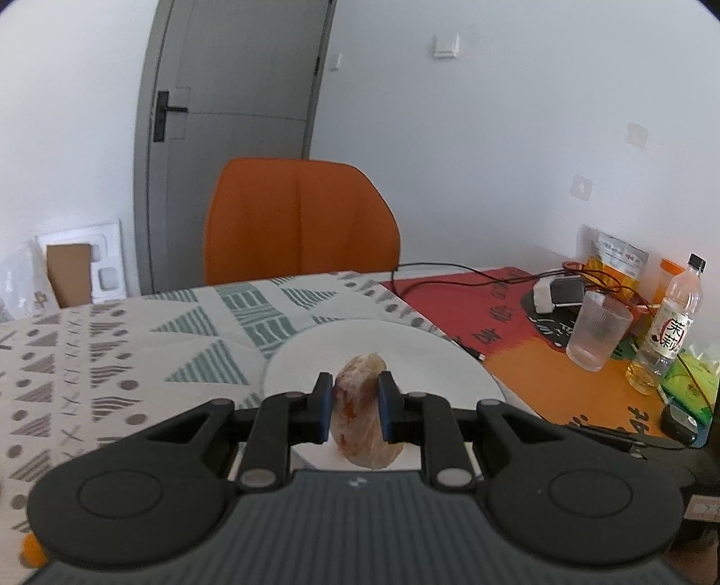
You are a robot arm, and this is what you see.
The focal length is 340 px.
For the surface at x=558, y=287 and the white plate at x=405, y=360, whose distance to the camera is larger? Answer in JSON. Answer: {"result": "surface at x=558, y=287"}
How far does the surface at x=249, y=33 lie from the point of view of this shot in cm? Answer in JSON. Answer: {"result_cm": 112.4}
Which one is farther, camera-wise: the surface at x=119, y=247 or the surface at x=532, y=388? Answer in JSON. Answer: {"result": "surface at x=119, y=247"}
Between the surface at x=175, y=433 and the surface at x=104, y=203, what's closest to the camera? Answer in JSON. Answer: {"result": "surface at x=175, y=433"}
Judge whether the surface at x=477, y=437 lies more than 20 centimeters away from the camera. Answer in JSON. Answer: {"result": false}
Work out how far the surface at x=249, y=33 is from the white plate at x=405, y=360. Measure in cm. Answer in JSON. Answer: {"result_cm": 162.2}
how far apart the surface at x=477, y=437 and the surface at x=558, y=287
Measure in cm. Answer in JSON. Answer: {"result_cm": 53.9}
